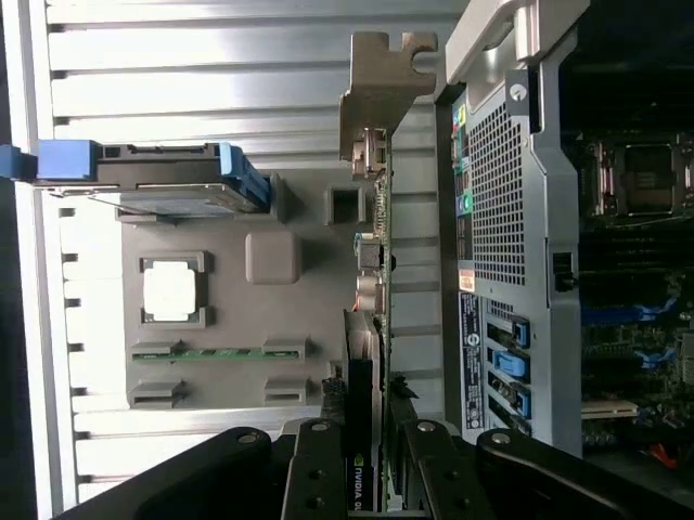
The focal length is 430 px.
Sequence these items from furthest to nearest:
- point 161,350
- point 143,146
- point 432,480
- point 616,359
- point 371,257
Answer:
point 616,359 → point 161,350 → point 143,146 → point 371,257 → point 432,480

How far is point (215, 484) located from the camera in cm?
8.7

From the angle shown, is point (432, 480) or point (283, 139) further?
point (283, 139)

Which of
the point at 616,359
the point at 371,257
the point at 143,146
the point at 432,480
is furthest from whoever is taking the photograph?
the point at 616,359

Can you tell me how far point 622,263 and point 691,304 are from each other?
7.5 cm

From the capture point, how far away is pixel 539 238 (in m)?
0.22

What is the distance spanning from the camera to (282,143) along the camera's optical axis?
0.38 m

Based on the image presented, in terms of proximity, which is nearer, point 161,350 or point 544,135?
point 544,135

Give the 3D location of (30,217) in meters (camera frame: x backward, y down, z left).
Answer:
(-0.367, -0.042, 0.274)

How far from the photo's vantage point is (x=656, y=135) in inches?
14.30

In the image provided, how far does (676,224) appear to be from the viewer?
36.5 centimetres

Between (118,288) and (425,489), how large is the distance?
1.203 ft

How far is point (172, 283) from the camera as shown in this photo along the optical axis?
35.4 cm

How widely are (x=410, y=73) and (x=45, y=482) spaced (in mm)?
462

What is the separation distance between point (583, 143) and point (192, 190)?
1.057 ft

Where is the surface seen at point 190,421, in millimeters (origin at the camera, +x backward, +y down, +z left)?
(-380, 141, 140)

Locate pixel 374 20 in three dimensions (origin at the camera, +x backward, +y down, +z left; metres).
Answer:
(-0.374, -0.216, -0.025)

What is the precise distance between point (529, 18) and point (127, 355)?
38.2cm

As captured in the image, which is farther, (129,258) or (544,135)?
(129,258)

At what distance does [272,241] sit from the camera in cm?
23.3

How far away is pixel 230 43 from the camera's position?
37.2 centimetres

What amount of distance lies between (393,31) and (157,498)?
39.5 centimetres

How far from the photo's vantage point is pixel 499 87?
0.854 feet
